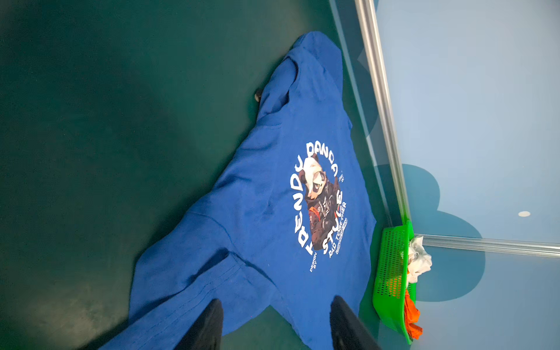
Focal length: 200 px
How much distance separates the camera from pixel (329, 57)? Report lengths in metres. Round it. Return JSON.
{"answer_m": 0.42}
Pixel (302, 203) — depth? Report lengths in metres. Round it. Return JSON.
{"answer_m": 0.33}
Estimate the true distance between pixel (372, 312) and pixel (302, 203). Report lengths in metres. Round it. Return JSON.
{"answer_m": 0.53}
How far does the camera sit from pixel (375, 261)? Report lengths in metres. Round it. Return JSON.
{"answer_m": 0.68}
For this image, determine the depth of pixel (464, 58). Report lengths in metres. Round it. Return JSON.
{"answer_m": 0.45}
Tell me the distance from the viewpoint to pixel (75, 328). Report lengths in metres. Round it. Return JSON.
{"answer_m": 0.13}
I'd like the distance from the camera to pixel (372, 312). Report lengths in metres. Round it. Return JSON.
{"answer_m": 0.63}
